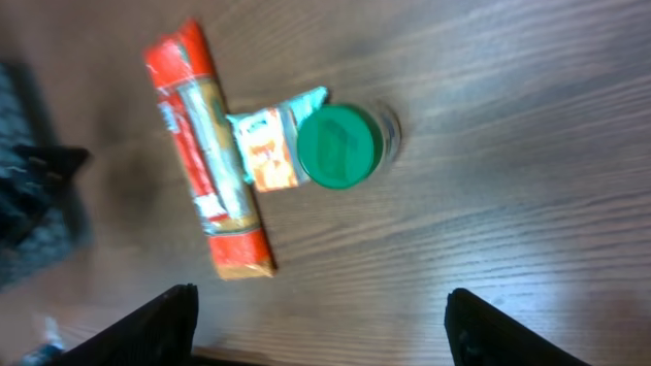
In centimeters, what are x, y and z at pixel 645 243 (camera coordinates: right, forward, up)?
(24.4, 25.5, -4.6)

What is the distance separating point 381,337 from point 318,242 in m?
0.13

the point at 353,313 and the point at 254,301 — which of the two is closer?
the point at 353,313

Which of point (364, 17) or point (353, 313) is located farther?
point (353, 313)

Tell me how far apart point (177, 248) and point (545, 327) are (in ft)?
1.54

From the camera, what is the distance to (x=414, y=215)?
0.33 metres

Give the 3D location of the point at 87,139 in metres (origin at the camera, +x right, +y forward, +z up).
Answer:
(-0.386, 0.534, 0.070)

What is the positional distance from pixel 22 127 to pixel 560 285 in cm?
74.4

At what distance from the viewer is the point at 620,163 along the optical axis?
0.25m

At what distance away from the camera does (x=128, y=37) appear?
1.436 feet

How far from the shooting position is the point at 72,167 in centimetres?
36.4

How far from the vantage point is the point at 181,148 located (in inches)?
15.23

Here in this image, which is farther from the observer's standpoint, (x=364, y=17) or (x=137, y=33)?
(x=137, y=33)

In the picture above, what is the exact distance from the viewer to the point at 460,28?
0.889ft

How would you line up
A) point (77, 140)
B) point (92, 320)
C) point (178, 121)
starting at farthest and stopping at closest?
point (92, 320) > point (77, 140) > point (178, 121)

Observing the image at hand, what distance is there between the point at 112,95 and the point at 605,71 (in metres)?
0.56

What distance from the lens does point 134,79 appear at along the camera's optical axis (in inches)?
17.78

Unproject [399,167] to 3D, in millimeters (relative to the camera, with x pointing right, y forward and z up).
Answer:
(72, 323, 15)

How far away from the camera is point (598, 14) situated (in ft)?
0.76

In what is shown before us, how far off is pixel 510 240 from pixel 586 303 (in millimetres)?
78

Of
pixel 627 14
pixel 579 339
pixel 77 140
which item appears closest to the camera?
pixel 627 14

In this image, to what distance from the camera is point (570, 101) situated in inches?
9.93

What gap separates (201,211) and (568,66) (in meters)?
0.39
